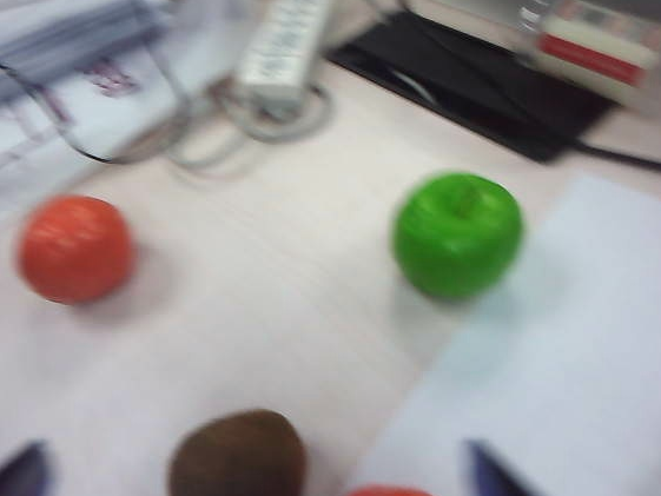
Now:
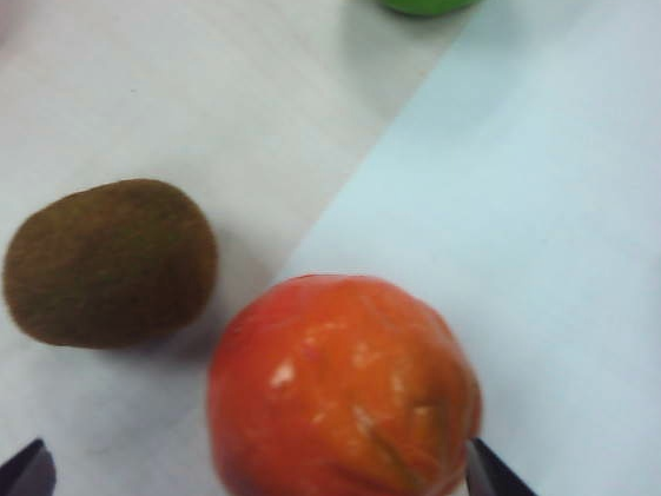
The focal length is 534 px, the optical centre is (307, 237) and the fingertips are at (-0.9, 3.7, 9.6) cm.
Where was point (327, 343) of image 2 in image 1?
out of view
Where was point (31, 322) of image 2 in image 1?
out of view
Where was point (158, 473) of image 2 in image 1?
out of view
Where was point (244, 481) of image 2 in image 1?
out of view
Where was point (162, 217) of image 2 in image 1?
[276, 439]
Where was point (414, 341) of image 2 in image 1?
out of view
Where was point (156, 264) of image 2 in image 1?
[271, 472]
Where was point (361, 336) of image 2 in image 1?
out of view
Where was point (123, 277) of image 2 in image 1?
[249, 480]
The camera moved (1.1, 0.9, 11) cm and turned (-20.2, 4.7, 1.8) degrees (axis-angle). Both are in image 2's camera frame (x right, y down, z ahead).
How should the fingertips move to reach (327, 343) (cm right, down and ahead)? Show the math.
In image 1: out of view, so can't triangulate
Estimated depth ≈ 12.9 cm
Right of the camera = (x - centre x) × depth / focal length = (327 - 307) × 12.9 / 534 = 0.5 cm
Down from the camera = (y - centre y) × depth / focal length = (343 - 237) × 12.9 / 534 = 2.6 cm
From the fingertips = (right, down, depth) - fingertips = (0.5, 2.6, 12.9) - (-0.9, 3.7, 9.6) = (1.4, -1.1, 3.3) cm
Is that point where the fingertips would close? no
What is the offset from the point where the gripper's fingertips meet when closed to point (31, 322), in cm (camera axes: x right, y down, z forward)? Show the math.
In image 1: out of view, so can't triangulate
Estimated depth ≈ 17.3 cm
Right of the camera = (x - centre x) × depth / focal length = (31 - 307) × 17.3 / 534 = -8.9 cm
Down from the camera = (y - centre y) × depth / focal length = (322 - 237) × 17.3 / 534 = 2.8 cm
From the fingertips = (right, down, depth) - fingertips = (-8.9, 2.8, 17.3) - (-0.9, 3.7, 9.6) = (-8.0, -0.9, 7.7) cm
Is that point where the fingertips would close? no
